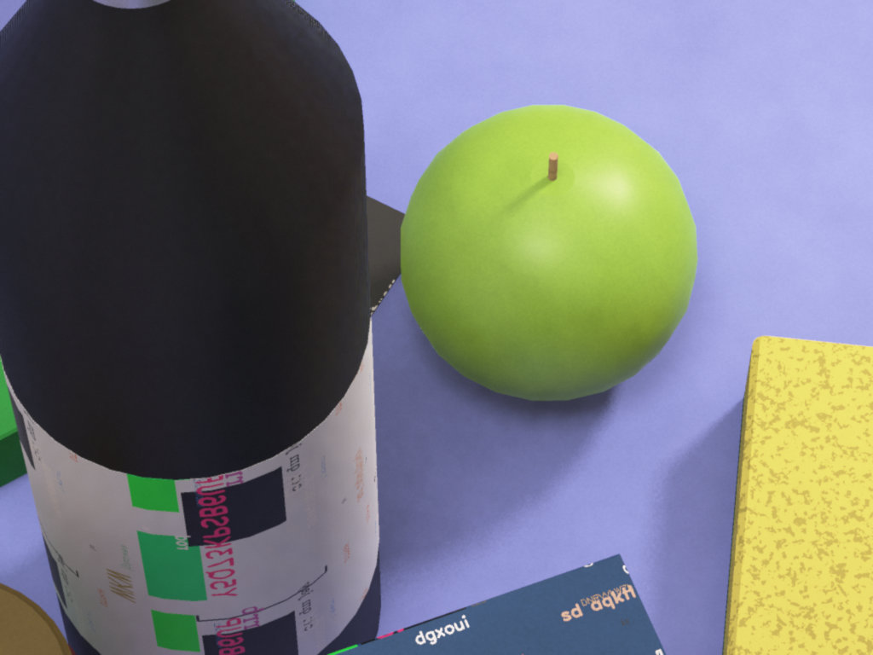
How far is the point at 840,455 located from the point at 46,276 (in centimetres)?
28.4

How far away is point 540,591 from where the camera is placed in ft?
2.108

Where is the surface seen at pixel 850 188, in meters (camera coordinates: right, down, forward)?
(0.124, -0.042, 0.947)

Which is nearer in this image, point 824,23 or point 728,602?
point 728,602

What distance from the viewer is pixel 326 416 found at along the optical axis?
72.8cm

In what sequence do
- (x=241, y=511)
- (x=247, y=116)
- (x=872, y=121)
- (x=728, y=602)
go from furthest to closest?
(x=872, y=121) > (x=728, y=602) > (x=241, y=511) > (x=247, y=116)

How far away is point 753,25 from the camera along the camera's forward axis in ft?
3.208

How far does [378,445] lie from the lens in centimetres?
90.1

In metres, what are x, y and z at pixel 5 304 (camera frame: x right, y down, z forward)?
(-0.094, -0.005, 0.685)

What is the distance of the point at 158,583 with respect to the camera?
30.19 inches

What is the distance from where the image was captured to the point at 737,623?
2.739 ft

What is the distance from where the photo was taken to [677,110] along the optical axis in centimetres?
96.1

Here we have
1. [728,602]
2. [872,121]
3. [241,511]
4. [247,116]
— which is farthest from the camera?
[872,121]

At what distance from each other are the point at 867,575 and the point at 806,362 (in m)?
0.067

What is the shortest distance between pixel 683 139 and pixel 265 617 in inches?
9.51

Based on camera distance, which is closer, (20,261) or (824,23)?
(20,261)

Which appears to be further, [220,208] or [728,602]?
[728,602]

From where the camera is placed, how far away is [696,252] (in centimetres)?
88.0

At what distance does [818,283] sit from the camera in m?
0.929

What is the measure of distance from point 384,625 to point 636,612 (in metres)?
0.240

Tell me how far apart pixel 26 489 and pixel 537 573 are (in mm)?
147

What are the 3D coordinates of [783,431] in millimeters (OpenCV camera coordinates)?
(95, 29, 865)

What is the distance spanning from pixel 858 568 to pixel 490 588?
104mm
